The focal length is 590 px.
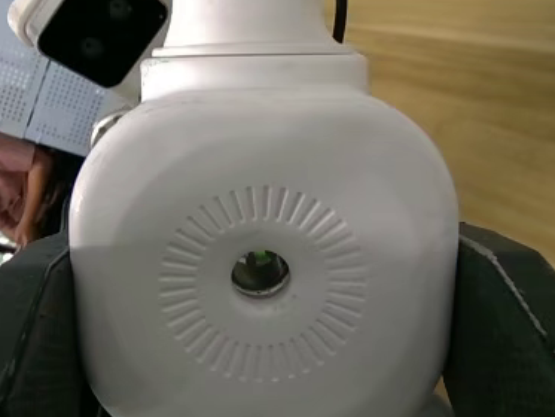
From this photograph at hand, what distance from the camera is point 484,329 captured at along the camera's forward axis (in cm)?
8.4

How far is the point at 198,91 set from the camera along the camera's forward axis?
0.083m

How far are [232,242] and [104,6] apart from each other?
0.567 ft

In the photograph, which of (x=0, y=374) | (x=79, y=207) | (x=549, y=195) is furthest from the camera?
(x=549, y=195)

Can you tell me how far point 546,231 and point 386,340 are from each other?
306 millimetres

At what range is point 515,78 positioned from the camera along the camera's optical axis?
40.9cm

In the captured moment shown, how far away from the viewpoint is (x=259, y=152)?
8.0 centimetres

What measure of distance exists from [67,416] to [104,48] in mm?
179

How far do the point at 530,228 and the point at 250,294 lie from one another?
322 millimetres

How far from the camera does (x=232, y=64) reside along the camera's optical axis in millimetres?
84

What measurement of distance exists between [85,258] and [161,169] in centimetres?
1.7

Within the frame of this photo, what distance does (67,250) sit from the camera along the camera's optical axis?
86 millimetres

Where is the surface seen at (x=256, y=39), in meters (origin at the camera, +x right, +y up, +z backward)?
(-0.003, 0.026, -0.087)

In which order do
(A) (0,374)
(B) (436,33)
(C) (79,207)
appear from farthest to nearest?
1. (B) (436,33)
2. (C) (79,207)
3. (A) (0,374)

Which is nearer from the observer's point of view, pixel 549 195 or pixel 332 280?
pixel 332 280

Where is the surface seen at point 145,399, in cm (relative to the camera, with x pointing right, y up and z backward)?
(-2.0, -3.0, -8.8)

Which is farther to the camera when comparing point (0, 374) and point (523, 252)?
point (523, 252)

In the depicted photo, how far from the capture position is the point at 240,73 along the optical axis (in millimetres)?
85

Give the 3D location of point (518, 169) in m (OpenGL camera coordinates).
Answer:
(0.153, 0.026, -0.388)

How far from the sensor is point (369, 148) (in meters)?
0.082

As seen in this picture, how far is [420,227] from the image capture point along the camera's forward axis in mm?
85

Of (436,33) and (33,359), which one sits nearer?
(33,359)
